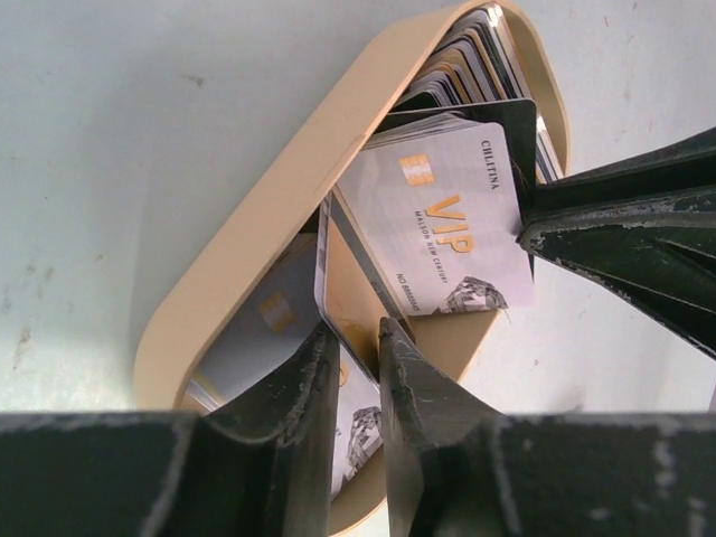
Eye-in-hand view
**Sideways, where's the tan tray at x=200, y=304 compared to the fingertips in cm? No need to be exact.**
left 4 centimetres

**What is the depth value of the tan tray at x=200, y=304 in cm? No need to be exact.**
about 13 centimetres

